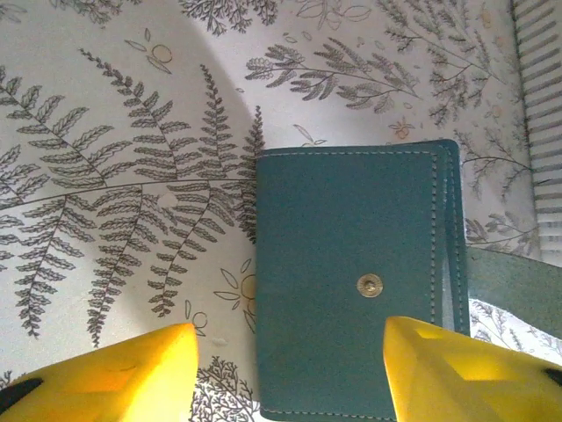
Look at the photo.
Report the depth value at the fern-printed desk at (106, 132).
approximately 12.2 cm
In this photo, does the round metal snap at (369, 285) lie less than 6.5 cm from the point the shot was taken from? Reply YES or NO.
NO
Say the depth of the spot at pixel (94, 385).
approximately 6.8 cm
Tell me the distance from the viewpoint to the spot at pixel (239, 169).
approximately 14.4 cm
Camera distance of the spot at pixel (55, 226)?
approximately 11.2 cm
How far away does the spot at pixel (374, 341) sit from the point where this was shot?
approximately 12.2 cm
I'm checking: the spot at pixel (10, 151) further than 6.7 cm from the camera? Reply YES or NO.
YES
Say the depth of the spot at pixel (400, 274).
approximately 12.2 cm
